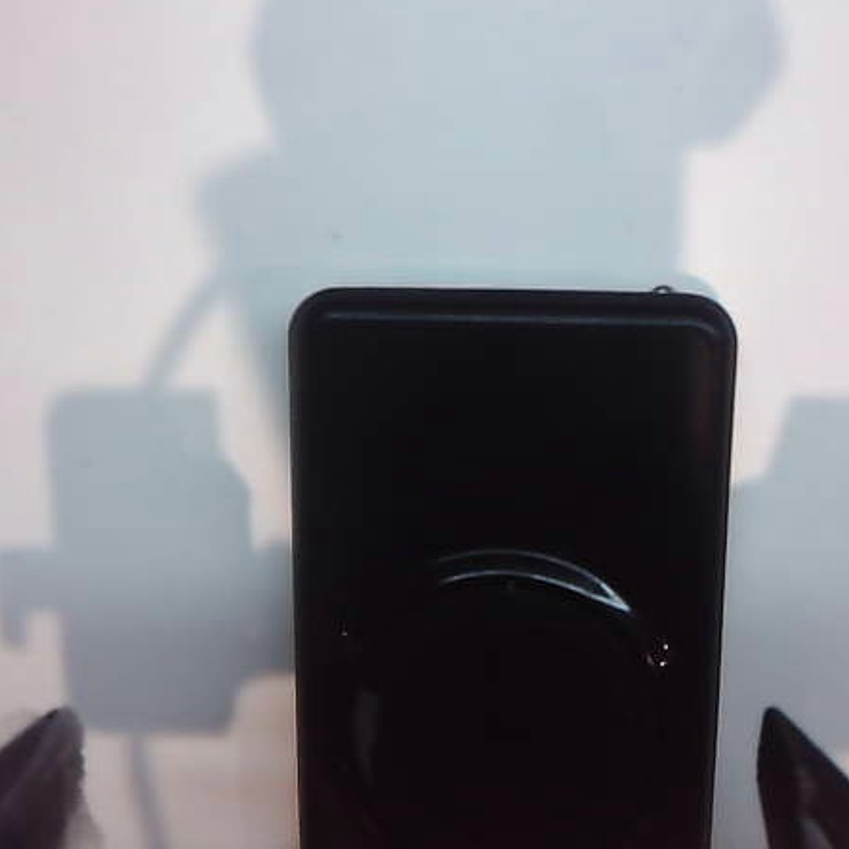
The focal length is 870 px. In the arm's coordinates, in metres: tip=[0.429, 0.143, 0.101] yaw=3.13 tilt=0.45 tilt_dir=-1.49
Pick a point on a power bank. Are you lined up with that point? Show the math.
Power bank: pixel (512, 563)
Where the gripper would land: (453, 600)
Error right in the picture ~ 0.009 m
Error up in the picture ~ 0.006 m
Picture right, in the arm's axes = (cos(yaw), sin(yaw)) = (cos(3.13), sin(3.13)) = (-1.000, 0.012)
Picture up, in the arm's axes = (-sin(yaw), cos(yaw)) = (-0.012, -1.000)
Move = error right * picture right + error up * picture up = 0.009 * (-1.000, 0.012) + 0.006 * (-0.012, -1.000) = (-0.009, -0.006) m
New position = tip + move = (0.429, 0.143) + (-0.009, -0.006) = (0.420, 0.137) m
Length of the move = sqrt((-0.009)**2 + (-0.006)**2) = 0.011 m
Lined up (within 0.02 m)? 0.011 < 0.02, so yes
